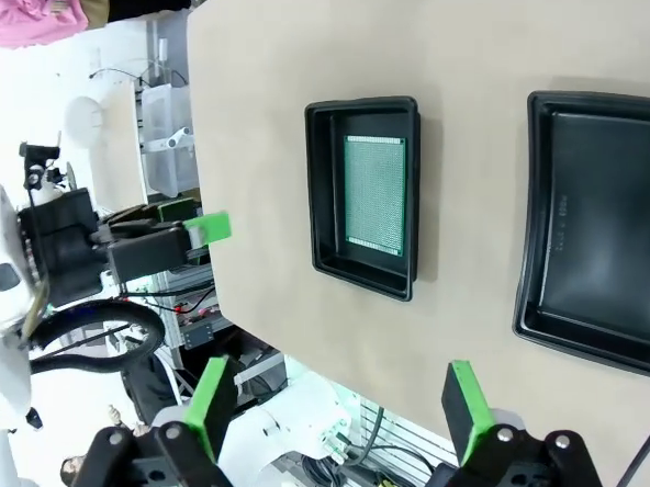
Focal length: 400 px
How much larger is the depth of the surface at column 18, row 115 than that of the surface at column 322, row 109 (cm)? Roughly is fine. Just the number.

175

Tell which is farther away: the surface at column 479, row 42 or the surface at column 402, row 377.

surface at column 402, row 377

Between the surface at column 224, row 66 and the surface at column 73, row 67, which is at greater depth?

surface at column 73, row 67

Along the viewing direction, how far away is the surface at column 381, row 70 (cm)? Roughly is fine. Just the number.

36

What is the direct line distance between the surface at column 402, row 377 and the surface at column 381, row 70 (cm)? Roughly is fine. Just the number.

34

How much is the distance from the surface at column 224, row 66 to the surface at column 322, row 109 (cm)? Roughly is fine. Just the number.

27

